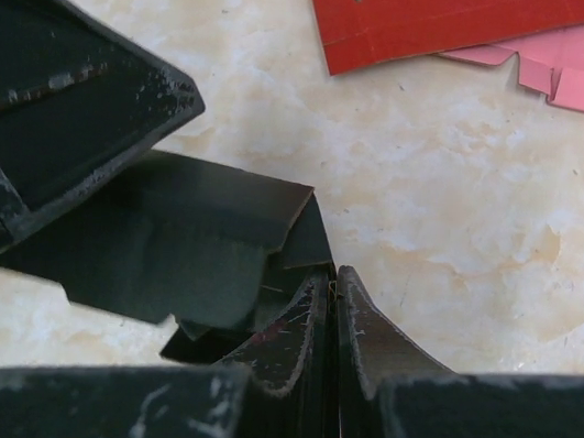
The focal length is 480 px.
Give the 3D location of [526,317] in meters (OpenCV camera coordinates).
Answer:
(0.124, 0.052, 0.239)

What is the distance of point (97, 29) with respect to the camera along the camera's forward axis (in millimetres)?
125

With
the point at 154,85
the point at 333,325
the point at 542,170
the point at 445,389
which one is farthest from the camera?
the point at 542,170

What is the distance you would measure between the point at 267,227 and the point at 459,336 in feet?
0.525

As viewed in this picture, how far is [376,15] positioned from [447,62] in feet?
0.169

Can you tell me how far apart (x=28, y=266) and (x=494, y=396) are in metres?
0.140

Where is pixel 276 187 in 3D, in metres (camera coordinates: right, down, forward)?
(-0.004, -0.009, 0.144)

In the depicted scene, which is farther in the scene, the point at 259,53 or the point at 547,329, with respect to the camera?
the point at 259,53

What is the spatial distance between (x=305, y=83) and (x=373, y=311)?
21.9 cm

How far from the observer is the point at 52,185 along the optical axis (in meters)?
0.109

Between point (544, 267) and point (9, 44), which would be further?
point (544, 267)

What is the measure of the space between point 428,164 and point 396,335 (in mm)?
195

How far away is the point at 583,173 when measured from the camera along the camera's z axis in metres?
0.252

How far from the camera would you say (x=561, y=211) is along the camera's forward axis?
249 millimetres

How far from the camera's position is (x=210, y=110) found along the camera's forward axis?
302 millimetres

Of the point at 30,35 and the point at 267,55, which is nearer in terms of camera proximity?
the point at 30,35

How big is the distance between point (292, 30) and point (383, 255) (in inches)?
6.23

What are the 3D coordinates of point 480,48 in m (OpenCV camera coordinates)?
(0.114, -0.103, 0.273)

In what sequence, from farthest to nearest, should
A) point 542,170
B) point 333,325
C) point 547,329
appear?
point 542,170, point 547,329, point 333,325

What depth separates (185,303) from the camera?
0.133 metres

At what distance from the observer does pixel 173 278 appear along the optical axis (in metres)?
0.133

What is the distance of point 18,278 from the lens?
11.64 inches

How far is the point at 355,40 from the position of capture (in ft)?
0.912
